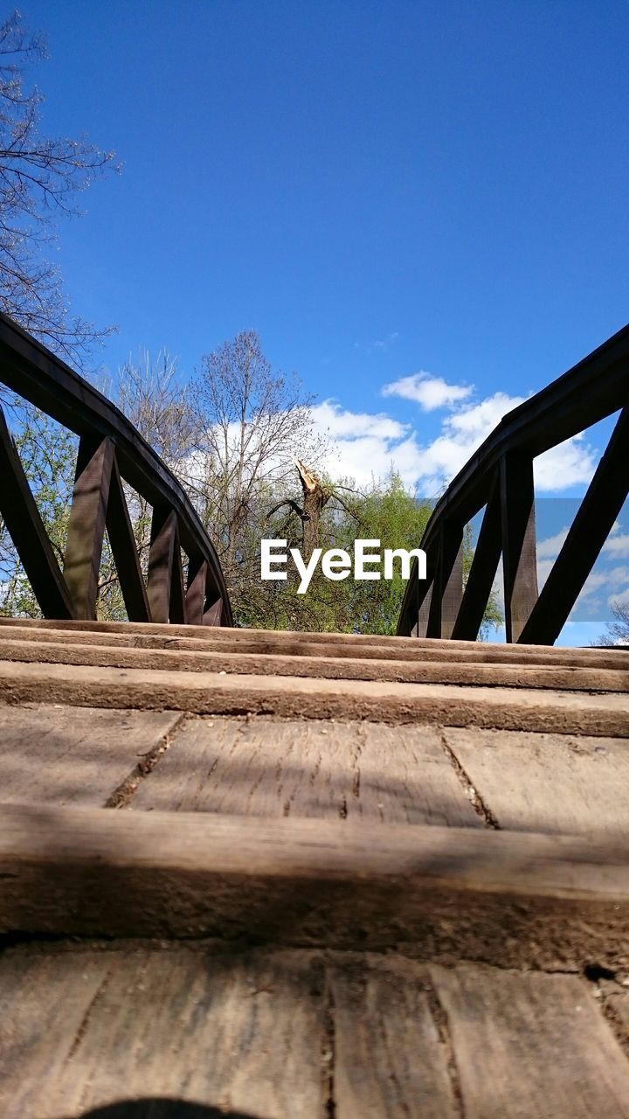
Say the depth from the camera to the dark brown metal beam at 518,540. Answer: around 160.6 in
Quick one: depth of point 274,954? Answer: around 53.8 in
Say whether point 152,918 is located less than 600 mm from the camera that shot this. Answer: no
